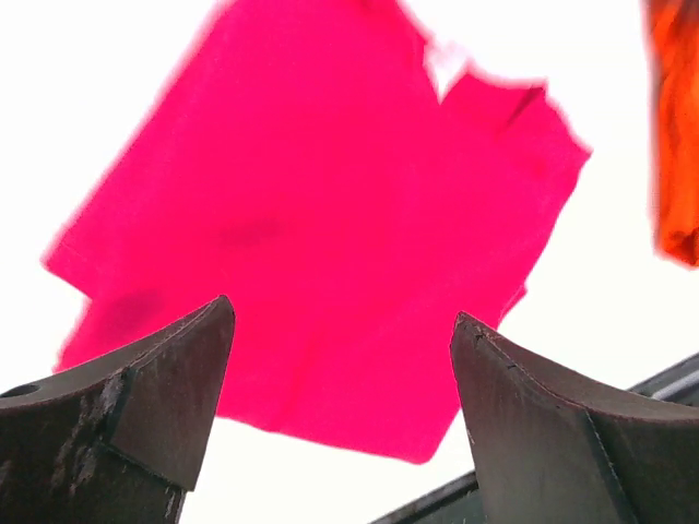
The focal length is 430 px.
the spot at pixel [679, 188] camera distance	335 mm
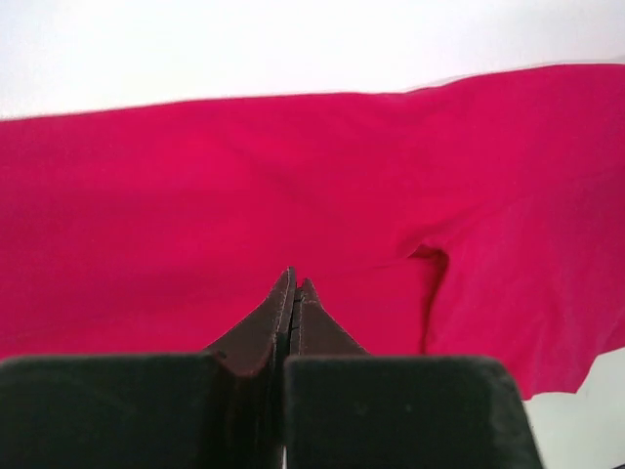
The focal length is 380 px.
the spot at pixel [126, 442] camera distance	30 mm
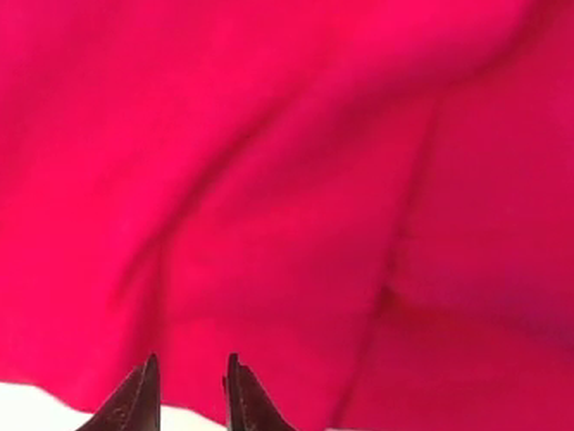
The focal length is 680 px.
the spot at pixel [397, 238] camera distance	177 mm
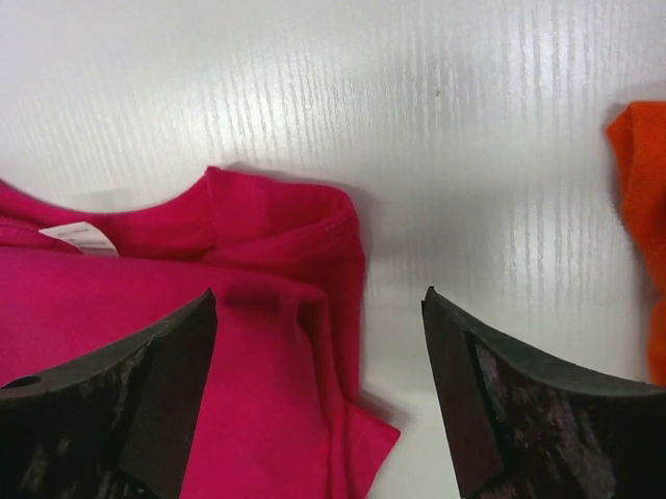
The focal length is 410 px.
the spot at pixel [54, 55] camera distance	179 mm
